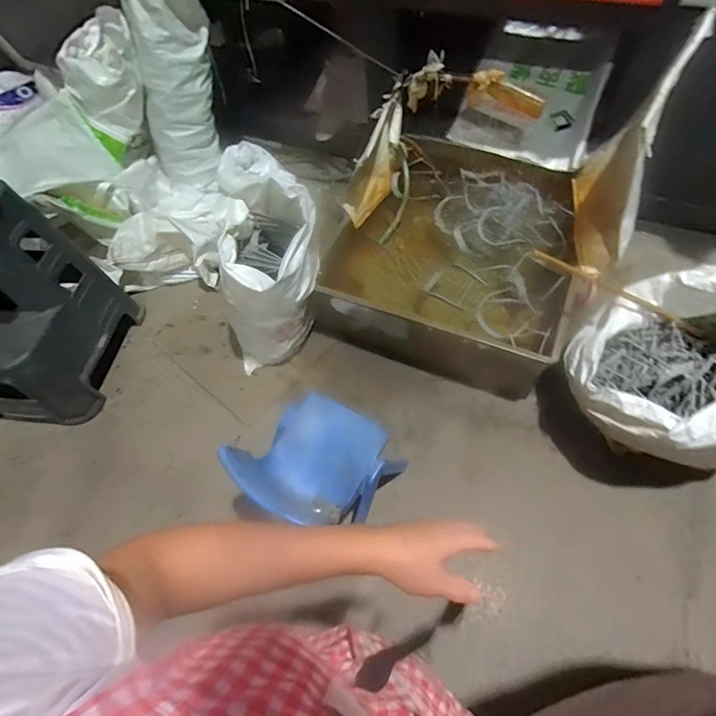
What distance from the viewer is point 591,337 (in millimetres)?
1171

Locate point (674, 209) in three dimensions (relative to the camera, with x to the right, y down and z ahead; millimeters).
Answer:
(1128, -529, 1510)

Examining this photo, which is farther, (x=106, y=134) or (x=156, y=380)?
(x=106, y=134)

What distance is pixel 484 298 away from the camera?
139.3 centimetres

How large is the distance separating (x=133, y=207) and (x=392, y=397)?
4.222ft

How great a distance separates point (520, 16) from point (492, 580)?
6.239 ft

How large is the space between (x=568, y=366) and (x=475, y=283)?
0.429 m

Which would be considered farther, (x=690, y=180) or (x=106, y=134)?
(x=106, y=134)

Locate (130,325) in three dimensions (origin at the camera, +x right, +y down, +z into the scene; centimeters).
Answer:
(-88.9, -12.7, 165.2)

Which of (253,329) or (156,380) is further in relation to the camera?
(156,380)

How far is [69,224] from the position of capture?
160.8 centimetres

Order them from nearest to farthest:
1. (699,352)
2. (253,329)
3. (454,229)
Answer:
1. (699,352)
2. (253,329)
3. (454,229)

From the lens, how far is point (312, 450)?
1154 mm

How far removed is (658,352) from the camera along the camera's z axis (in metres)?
1.160

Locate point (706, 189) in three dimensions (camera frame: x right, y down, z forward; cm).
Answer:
(117.3, -56.9, 142.7)

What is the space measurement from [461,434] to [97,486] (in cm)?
121.5

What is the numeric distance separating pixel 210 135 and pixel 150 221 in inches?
20.32

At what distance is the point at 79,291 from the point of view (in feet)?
4.746

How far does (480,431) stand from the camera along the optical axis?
53.18 inches

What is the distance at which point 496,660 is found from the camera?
1.083 metres

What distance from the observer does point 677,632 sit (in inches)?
40.95

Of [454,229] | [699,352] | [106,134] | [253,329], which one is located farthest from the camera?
[106,134]

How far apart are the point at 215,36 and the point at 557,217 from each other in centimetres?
145.6
